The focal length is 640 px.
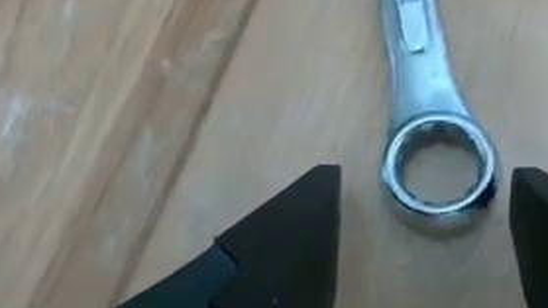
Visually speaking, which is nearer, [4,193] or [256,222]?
[256,222]

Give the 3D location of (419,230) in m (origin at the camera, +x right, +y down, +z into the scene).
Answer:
(0.027, 0.014, 0.119)

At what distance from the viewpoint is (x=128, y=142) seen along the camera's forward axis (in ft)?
0.455

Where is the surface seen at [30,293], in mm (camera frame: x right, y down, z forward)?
(-47, 27, 136)

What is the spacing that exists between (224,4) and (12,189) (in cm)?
5.9

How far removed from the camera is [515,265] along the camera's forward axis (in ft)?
0.370

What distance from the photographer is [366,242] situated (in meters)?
0.121

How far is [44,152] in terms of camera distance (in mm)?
143

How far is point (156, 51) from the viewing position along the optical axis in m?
0.142

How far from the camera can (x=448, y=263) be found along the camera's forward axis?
11.6cm

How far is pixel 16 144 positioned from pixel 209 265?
0.287ft

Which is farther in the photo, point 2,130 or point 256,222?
point 2,130

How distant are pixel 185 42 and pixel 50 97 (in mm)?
32

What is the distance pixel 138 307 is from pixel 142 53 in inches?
3.41

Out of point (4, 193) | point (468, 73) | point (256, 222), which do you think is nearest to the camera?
point (256, 222)

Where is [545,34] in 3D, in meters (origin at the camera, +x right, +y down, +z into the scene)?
(0.054, -0.024, 0.120)

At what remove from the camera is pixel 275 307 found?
0.066 m

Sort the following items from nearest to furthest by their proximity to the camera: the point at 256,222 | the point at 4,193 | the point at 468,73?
the point at 256,222 → the point at 468,73 → the point at 4,193

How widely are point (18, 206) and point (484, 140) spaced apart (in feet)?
0.314

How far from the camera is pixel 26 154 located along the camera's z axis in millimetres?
144

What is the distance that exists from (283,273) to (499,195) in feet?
0.202

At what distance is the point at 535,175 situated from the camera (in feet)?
0.313

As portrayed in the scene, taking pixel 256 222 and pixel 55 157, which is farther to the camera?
pixel 55 157
